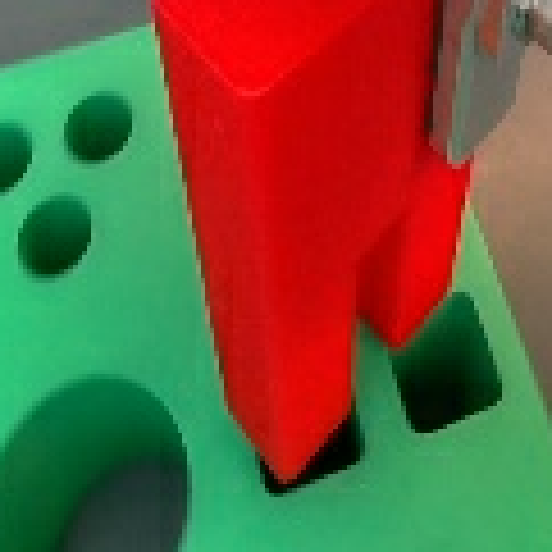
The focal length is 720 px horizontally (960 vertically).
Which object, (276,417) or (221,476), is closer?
(276,417)

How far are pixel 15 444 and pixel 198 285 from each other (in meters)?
0.057

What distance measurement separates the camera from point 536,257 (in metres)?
0.257

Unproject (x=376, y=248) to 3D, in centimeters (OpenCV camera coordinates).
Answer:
(2.4, -0.5, 17.0)

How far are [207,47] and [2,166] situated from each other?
0.164 meters

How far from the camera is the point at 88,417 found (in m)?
0.215

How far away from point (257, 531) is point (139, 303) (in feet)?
0.198

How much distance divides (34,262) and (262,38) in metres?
0.144

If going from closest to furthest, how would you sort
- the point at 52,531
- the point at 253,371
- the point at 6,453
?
the point at 253,371, the point at 6,453, the point at 52,531

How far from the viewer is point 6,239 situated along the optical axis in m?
0.221

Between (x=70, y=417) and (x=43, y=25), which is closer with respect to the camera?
(x=70, y=417)

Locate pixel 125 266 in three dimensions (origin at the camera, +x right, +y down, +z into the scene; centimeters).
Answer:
(-4.3, -0.2, 21.4)

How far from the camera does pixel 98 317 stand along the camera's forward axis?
8.21 inches

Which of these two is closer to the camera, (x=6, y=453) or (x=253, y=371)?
(x=253, y=371)

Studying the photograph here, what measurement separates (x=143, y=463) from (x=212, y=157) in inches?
5.48

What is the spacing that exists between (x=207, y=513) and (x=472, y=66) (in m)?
0.108

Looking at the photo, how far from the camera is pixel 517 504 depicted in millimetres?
177

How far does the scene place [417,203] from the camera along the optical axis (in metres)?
0.153

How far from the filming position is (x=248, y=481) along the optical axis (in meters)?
0.186

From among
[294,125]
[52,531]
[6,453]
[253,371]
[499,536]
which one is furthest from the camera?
[52,531]

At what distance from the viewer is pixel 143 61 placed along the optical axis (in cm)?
24.4

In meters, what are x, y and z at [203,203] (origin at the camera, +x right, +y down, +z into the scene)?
(-0.013, -0.010, 0.131)

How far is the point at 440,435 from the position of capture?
0.185 metres
